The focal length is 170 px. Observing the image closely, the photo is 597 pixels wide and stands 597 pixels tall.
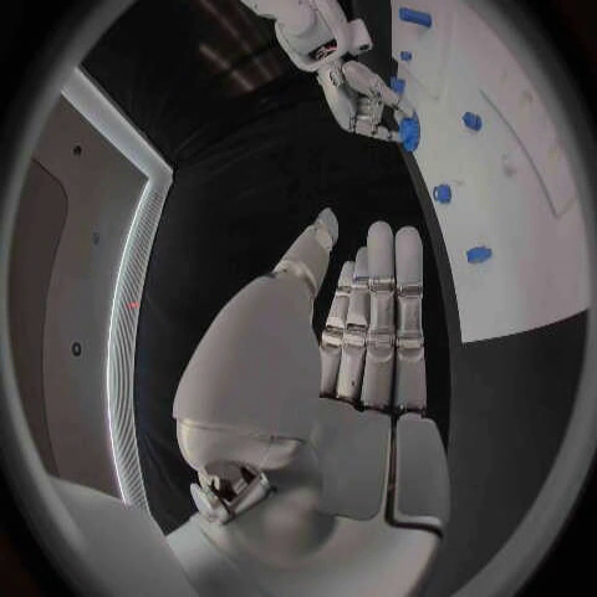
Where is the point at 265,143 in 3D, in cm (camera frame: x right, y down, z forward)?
(-26.1, -88.8, 99.9)

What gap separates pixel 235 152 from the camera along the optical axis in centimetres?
108.4

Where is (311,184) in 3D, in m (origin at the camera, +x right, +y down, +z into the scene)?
(0.047, -0.467, 0.787)

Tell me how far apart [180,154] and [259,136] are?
36.60 inches

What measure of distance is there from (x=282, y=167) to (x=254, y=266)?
52.0cm

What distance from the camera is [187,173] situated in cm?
120.9

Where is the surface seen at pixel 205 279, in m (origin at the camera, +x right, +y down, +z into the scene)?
(-0.518, -0.090, 0.828)

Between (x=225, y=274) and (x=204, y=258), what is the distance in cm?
20.1

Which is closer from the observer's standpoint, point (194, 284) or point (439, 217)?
point (439, 217)

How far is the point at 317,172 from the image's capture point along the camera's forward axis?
795 millimetres

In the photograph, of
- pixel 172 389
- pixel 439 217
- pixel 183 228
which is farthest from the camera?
pixel 183 228

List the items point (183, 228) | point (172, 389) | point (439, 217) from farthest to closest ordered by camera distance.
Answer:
point (183, 228) → point (172, 389) → point (439, 217)

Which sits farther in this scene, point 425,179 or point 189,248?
point 189,248

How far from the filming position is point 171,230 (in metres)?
1.030

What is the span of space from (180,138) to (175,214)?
2.486ft

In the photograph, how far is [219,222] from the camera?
91.4 cm

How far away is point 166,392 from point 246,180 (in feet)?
3.683

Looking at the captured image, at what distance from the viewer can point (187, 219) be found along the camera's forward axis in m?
1.009

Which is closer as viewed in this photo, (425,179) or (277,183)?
(425,179)

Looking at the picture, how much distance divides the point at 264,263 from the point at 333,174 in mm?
495

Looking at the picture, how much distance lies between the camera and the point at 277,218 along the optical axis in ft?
2.657

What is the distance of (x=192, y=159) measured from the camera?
1265mm

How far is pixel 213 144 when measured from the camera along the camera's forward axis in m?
1.226
